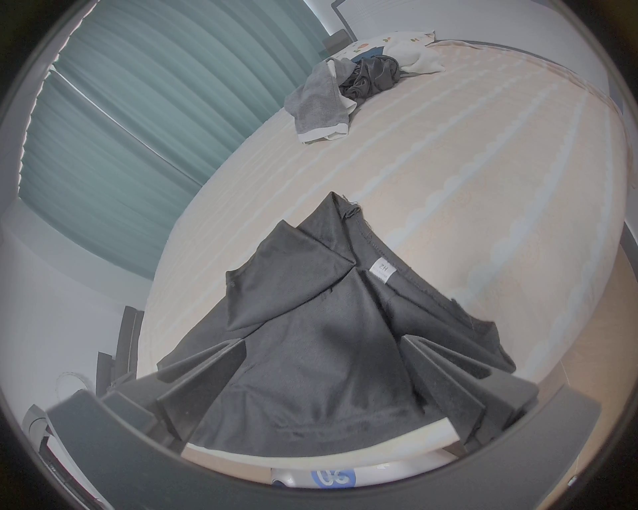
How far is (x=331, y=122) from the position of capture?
29.5 centimetres

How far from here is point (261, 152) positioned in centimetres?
54.3

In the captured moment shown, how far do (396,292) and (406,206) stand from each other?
0.090m

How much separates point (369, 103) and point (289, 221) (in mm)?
348

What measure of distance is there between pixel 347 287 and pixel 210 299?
28.0 centimetres

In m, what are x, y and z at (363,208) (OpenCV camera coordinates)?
(0.051, -0.054, 0.190)

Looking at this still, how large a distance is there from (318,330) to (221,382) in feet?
0.305

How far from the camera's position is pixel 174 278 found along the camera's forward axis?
0.512 meters

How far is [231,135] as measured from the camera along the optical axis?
1174mm

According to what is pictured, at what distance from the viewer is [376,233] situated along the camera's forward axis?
0.551ft

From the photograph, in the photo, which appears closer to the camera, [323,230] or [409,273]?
[409,273]

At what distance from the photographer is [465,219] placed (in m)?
0.121

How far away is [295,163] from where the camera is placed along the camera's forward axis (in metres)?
0.338

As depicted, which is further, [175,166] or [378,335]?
[175,166]

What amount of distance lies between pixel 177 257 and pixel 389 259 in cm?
80.1

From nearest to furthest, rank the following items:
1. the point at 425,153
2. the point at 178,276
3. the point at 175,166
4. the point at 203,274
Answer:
the point at 425,153, the point at 203,274, the point at 178,276, the point at 175,166

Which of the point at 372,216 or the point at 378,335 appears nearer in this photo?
the point at 378,335

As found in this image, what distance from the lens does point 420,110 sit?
8.28 inches

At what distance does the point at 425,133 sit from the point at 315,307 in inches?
10.56

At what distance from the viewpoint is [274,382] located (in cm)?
13.9

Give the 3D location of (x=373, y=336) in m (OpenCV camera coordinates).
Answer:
(0.040, 0.059, 0.115)

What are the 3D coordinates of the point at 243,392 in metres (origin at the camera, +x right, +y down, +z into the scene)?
(-0.085, 0.153, 0.152)

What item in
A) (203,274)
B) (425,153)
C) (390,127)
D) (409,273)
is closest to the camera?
(409,273)
